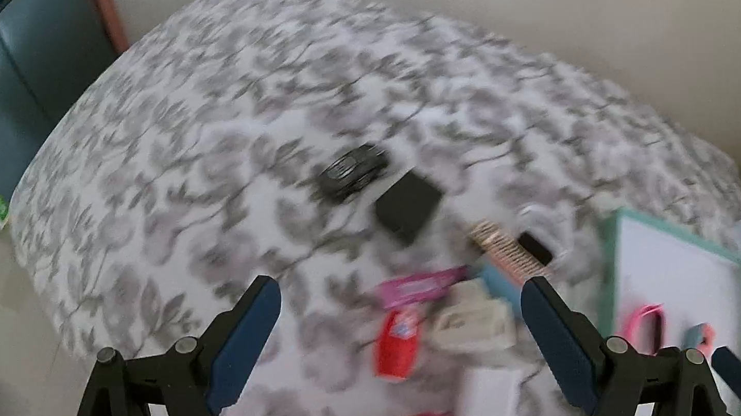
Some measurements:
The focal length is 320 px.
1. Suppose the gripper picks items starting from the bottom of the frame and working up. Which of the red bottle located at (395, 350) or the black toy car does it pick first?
the red bottle
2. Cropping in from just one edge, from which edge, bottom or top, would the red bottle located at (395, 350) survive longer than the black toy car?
top
